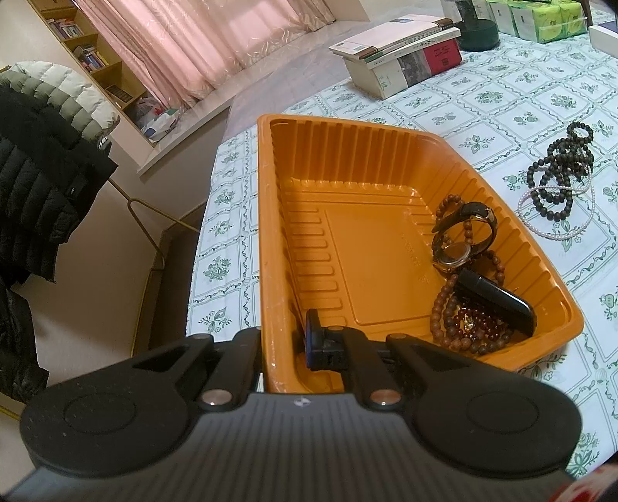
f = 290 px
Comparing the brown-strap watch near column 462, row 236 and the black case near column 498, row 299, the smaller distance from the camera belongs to the black case.
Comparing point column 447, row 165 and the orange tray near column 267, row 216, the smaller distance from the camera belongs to the orange tray near column 267, row 216.
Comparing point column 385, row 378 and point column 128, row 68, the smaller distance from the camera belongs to point column 385, row 378.
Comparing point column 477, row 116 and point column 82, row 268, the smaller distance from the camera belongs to point column 477, row 116.
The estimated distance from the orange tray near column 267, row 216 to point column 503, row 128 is 0.351m.
